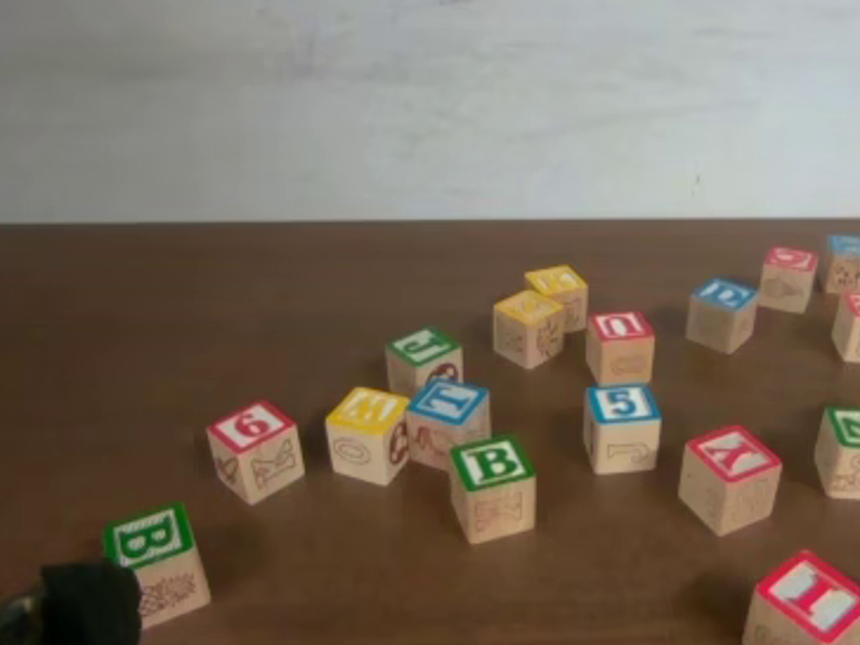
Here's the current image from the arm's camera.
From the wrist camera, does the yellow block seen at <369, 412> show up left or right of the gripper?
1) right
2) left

2) left

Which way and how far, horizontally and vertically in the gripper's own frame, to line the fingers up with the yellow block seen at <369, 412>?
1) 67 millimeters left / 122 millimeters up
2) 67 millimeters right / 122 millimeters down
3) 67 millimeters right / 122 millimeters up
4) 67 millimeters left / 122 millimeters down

4) 67 millimeters left / 122 millimeters down

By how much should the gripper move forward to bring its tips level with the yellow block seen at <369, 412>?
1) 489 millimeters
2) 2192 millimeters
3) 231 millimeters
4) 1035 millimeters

3) 231 millimeters

